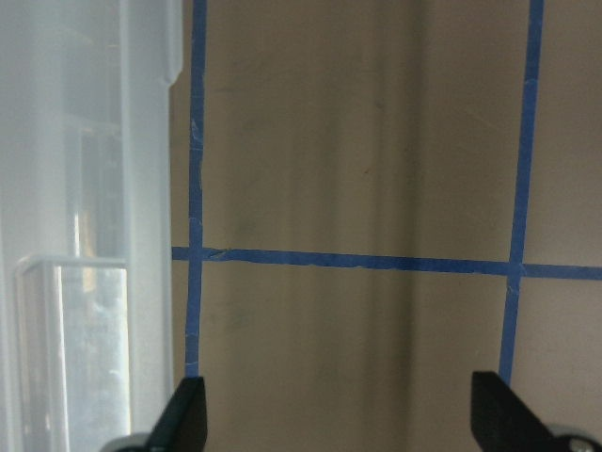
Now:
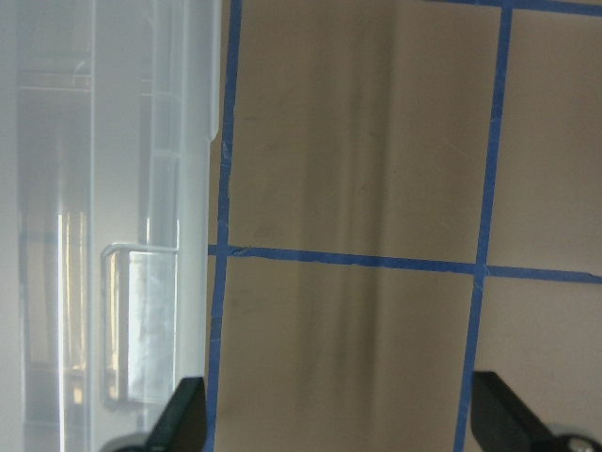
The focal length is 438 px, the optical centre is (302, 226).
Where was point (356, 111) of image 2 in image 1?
[355, 76]
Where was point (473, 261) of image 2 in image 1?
[506, 259]
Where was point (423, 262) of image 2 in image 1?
[444, 261]
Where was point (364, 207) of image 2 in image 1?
[369, 196]
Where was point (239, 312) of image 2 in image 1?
[219, 329]
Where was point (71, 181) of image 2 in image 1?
[7, 174]
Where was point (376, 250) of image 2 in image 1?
[386, 248]
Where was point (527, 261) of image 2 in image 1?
[573, 257]
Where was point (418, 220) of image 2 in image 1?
[436, 210]
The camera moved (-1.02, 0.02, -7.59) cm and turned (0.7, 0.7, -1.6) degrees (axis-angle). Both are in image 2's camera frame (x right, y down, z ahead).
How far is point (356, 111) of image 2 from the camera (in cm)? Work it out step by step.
Match in image 1: (355, 76)
Lens distortion: small
With the camera's turn undone = (355, 76) rotated by (-0.7, -0.7, 1.6) degrees = (353, 84)
Parallax in y = 84 - 111 = -27 px
Pixels from centre = 84 - 226 = -142 px
Depth = (focal length × move down - pixels from centre × move ahead) / parallax = (438 × 0.02 - (-142) × (-7.59)) / (-27) = (8.76 - 1077.78) / (-27) = -1069.02 / (-27) = 39.6 cm
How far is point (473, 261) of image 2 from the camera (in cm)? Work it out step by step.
Match in image 1: (506, 259)
Lens distortion: small
With the camera's turn undone = (506, 259) rotated by (-0.7, -0.7, 1.6) degrees = (499, 270)
Parallax in x = 499 - 473 = 26 px
Pixels from centre = 499 - 302 = 197 px
Depth = (focal length × move right - pixels from centre × move ahead) / parallax = (438 × (-1.02) - 197 × (-7.59)) / 26 = (-446.76 - (-1495.23)) / 26 = 1048.47 / 26 = 40.3 cm
